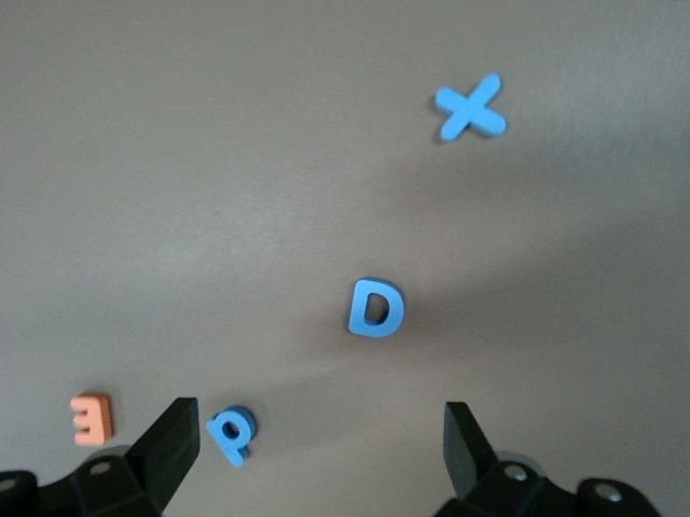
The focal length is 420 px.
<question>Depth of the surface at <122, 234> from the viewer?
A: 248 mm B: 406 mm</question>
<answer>A</answer>
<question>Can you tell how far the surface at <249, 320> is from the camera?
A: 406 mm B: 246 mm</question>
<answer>B</answer>
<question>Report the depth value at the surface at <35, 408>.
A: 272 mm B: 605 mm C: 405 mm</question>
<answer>A</answer>
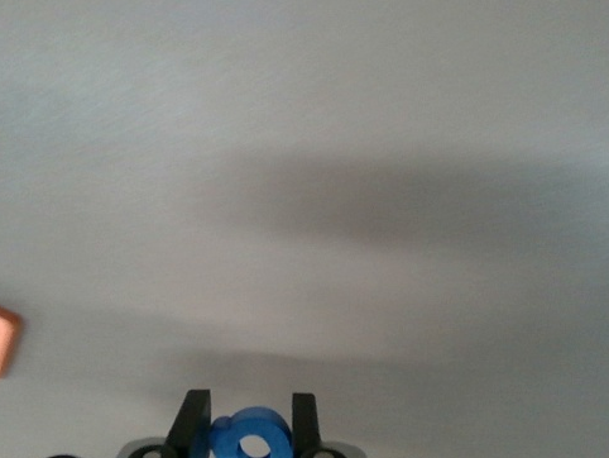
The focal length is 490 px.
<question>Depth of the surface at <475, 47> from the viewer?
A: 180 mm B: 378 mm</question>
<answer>A</answer>
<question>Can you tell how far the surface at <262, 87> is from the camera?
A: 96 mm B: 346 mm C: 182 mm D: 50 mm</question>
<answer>C</answer>
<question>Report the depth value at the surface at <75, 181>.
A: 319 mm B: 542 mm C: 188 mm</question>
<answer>C</answer>
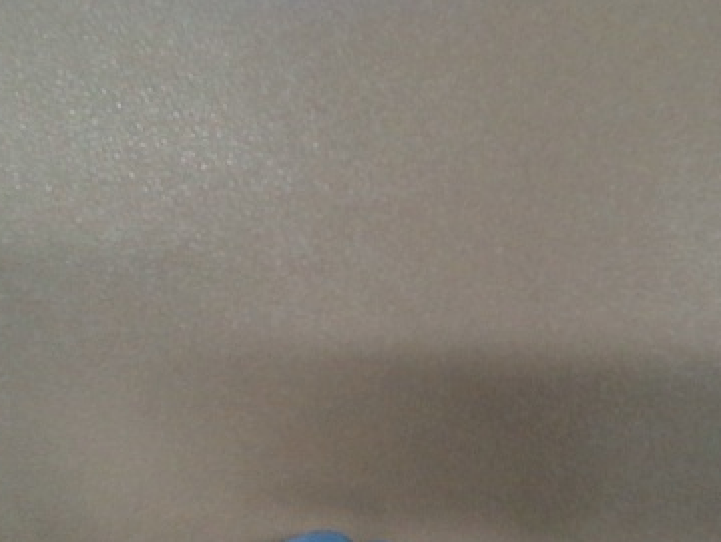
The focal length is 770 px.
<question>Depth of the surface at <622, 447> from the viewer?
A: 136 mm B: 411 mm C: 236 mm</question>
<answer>A</answer>
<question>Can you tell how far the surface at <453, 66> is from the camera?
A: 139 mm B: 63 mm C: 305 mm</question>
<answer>A</answer>
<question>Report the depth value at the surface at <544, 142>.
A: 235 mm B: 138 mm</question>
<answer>B</answer>
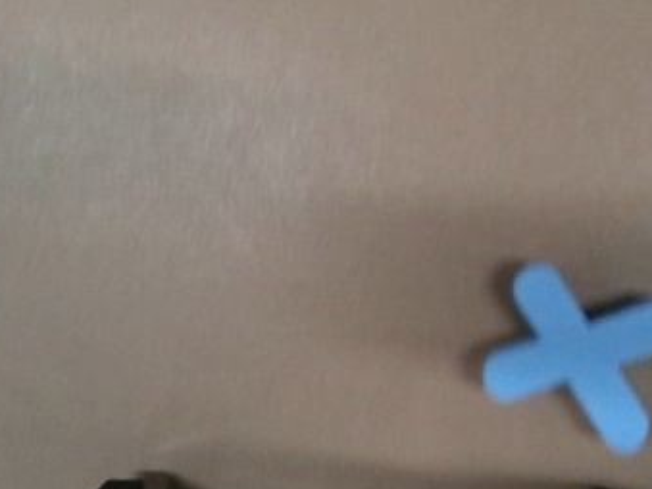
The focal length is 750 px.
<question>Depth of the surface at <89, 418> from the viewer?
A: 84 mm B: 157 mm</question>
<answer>B</answer>
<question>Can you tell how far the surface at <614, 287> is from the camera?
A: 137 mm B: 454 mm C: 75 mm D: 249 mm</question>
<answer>A</answer>
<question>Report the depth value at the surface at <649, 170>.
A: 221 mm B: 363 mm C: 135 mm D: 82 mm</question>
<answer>C</answer>
